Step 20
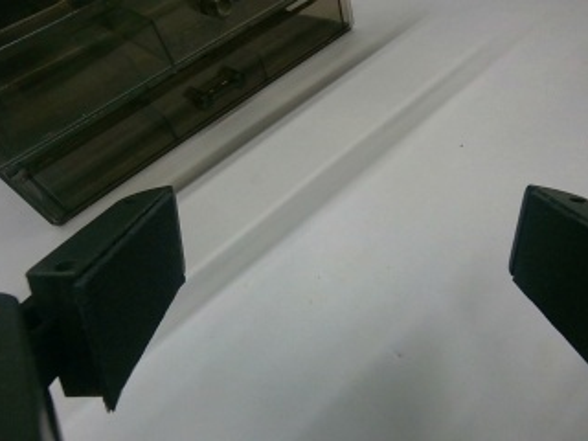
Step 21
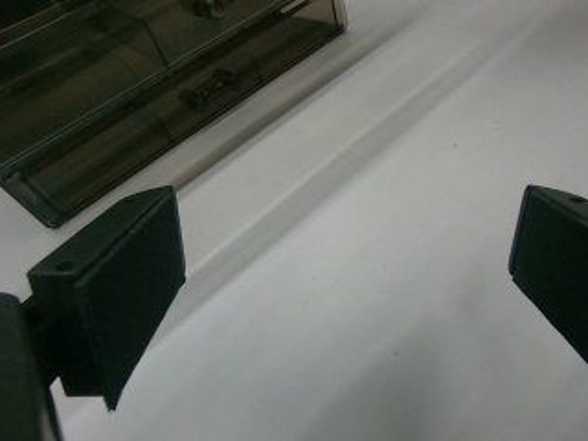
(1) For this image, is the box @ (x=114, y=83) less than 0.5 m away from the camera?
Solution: Yes.
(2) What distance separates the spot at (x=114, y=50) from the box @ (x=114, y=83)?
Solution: 0.016 m.
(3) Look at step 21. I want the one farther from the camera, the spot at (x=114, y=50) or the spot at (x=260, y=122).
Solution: The spot at (x=260, y=122).
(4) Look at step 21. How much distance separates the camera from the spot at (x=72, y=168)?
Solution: 0.216 m.
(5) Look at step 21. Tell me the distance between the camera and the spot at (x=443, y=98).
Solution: 0.214 m.
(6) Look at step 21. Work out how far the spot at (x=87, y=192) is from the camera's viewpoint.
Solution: 0.227 m.
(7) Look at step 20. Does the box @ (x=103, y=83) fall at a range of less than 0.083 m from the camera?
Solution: No.
